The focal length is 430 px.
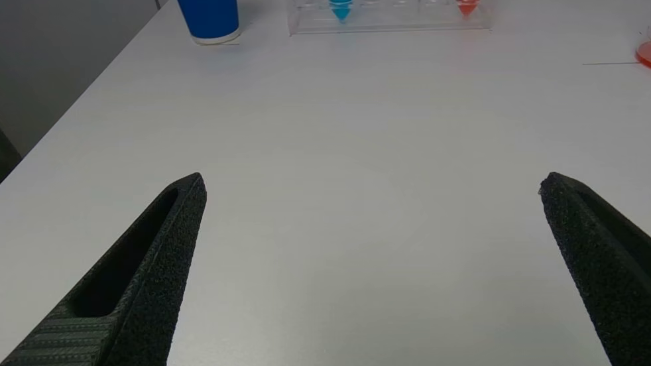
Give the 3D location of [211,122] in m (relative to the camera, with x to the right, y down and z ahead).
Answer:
(-0.100, -0.053, 0.384)

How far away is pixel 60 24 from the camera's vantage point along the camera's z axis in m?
0.741

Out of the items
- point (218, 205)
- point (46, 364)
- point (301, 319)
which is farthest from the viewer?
point (218, 205)

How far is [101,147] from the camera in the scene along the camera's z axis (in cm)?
36.7

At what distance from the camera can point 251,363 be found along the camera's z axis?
0.699 ft

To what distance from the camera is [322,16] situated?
0.523 meters

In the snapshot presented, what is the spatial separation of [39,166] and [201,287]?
20.2 cm

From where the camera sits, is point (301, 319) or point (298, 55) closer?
point (301, 319)

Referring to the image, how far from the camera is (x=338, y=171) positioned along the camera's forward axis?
0.320 meters

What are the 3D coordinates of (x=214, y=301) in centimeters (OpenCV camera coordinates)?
(-6.3, 6.7, 24.3)

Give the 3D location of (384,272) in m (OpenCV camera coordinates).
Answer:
(0.035, 0.053, 0.248)

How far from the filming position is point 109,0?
2.316ft

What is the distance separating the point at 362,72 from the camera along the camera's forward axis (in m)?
0.434

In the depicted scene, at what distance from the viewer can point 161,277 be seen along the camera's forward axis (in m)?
0.091

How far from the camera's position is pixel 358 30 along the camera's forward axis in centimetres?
51.5

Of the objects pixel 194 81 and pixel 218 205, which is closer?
pixel 218 205

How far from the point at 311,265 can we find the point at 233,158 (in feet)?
0.415

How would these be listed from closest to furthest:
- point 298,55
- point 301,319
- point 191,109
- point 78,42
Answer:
point 301,319, point 191,109, point 298,55, point 78,42

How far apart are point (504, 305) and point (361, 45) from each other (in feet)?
1.128

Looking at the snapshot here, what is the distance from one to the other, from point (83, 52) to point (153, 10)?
6.55 inches

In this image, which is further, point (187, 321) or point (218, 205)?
point (218, 205)

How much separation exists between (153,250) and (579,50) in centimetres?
49.1

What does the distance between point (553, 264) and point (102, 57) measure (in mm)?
805
